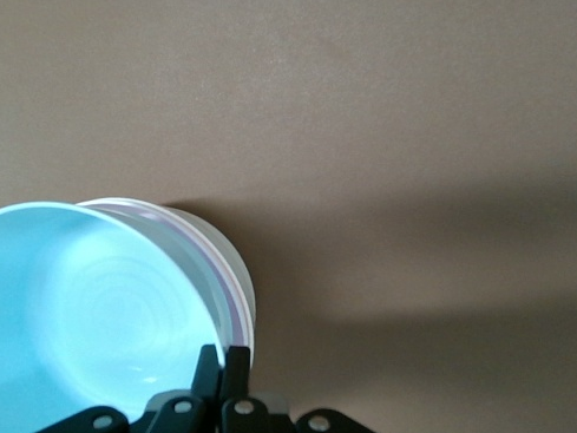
**I want the one farther from the camera, the surface at (381, 48) or the surface at (244, 334).**
The surface at (381, 48) is farther.

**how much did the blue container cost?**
i can't tell its price from a photo.

**Estimate depth: the surface at (204, 99).**
22.4 centimetres from the camera.

**Report the depth value at the blue bowl at pixel (54, 323).**
Looks like 19.8 centimetres.

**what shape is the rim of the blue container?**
the rim looks round.

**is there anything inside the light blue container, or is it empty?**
it looks empty

